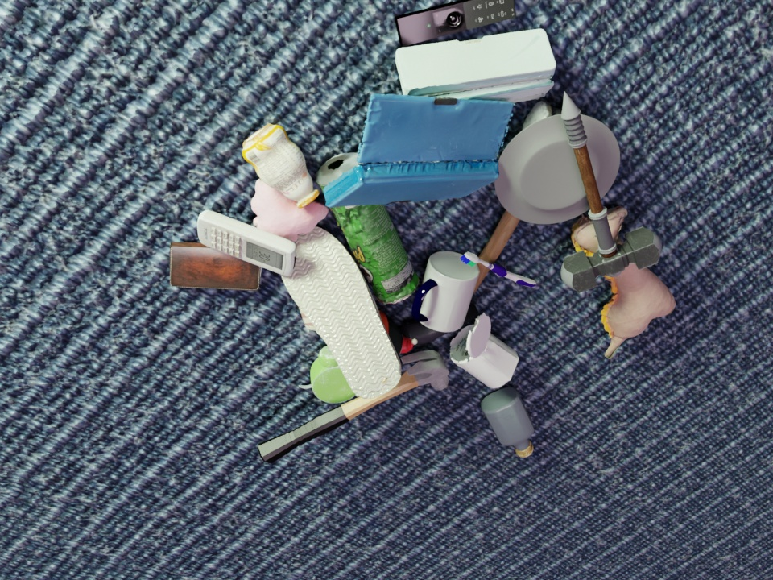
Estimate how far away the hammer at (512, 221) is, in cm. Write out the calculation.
Opposite edges: (540, 100), (477, 288)
True span across the line of sight ≈ 29.0 cm
Span in the image = √((540 - 477)² + (288 - 100)²) = 198 px
Focal length ≈ 740 px
Distance = focal length · true span / span in the image = 740 · 29.0 / 198 = 108.4 cm
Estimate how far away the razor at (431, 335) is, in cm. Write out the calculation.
Opposite edges: (401, 334), (478, 313)
True span across the line of sight ≈ 12.8 cm
Span in the image = √((478 - 401)² + (334 - 313)²) = 80 px
Distance = focal length · true span / span in the image = 740 · 12.8 / 80 = 118.4 cm
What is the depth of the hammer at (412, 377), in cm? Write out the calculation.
Opposite edges: (257, 447), (447, 369)
True span across the line of sight ≈ 33.2 cm
Span in the image = √((447 - 257)² + (447 - 369)²) = 205 px
Distance = focal length · true span / span in the image = 740 · 33.2 / 205 = 119.8 cm
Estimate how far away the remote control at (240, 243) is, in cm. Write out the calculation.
Opposite edges: (197, 223), (294, 261)
True span across the line of sight ≈ 14.1 cm
Span in the image = √((294 - 197)² + (261 - 223)²) = 104 px
Distance = focal length · true span / span in the image = 740 · 14.1 / 104 = 100.3 cm
